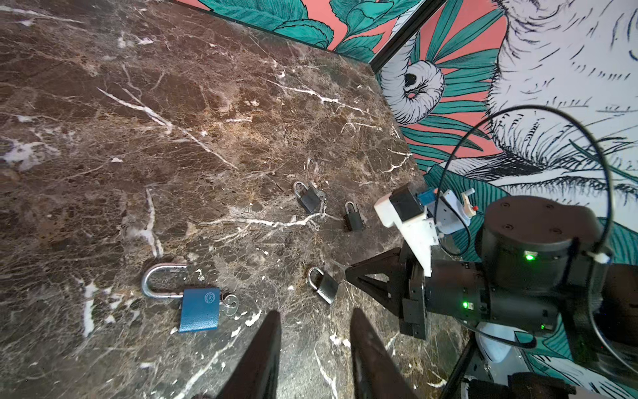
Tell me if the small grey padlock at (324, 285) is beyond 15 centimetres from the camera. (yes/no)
Yes.
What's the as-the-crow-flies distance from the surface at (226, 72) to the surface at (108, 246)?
About 28.4 centimetres.
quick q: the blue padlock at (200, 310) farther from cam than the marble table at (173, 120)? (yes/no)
No.
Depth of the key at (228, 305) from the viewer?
About 24.8 centimetres.
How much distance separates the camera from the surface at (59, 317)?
About 18.0 centimetres.
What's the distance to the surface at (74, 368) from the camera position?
About 17.5 centimetres.
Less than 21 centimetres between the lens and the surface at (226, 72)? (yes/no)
No.
